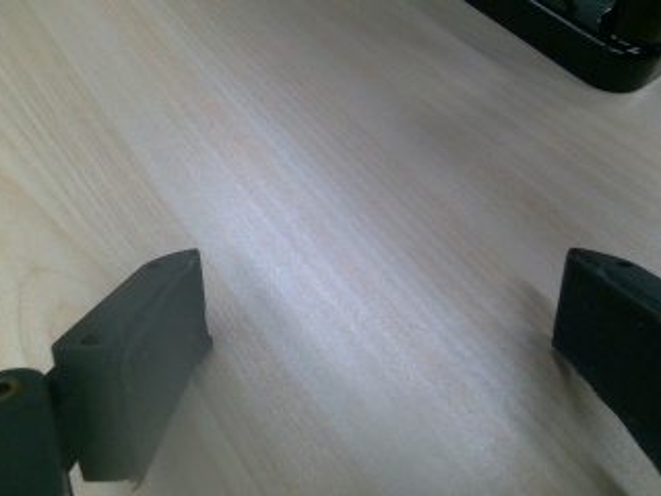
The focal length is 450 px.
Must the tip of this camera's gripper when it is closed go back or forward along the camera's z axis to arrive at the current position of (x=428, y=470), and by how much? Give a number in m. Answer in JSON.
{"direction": "back", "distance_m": 0.023}

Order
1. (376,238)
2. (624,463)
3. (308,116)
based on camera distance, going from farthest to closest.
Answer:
(308,116) → (376,238) → (624,463)

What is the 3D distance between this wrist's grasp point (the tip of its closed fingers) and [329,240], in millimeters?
14

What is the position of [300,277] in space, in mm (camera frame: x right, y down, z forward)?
(-7, 7, 110)

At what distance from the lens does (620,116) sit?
132 mm

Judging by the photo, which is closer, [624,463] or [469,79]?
[624,463]

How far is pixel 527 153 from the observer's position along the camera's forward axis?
12.6 centimetres

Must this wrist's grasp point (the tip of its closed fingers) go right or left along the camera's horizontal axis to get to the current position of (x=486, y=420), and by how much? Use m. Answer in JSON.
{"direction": "right", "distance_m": 0.021}

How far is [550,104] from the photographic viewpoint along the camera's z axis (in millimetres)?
135

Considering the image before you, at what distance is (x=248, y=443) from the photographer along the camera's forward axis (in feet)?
0.30

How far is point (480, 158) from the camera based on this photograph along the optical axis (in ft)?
0.41

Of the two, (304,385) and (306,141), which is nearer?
(304,385)

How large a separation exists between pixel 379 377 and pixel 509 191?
62 mm

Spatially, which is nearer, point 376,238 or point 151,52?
point 376,238

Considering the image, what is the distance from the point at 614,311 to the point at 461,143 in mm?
71

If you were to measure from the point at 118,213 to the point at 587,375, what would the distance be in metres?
0.12

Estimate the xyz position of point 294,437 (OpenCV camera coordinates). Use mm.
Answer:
(-7, 39, 93)

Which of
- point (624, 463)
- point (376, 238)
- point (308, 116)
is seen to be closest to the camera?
point (624, 463)

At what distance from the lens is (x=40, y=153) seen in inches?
5.20

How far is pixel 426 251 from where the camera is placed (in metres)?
0.11

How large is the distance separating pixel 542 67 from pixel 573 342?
100 millimetres

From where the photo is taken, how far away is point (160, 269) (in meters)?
0.08

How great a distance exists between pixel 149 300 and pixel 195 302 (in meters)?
0.01

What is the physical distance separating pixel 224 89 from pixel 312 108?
0.03 m

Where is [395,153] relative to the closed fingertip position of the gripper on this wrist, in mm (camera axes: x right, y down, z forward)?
(7, -33, 16)

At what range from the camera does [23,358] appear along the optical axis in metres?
0.10

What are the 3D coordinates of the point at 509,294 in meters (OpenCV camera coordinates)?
(0.043, 0.011, 0.106)
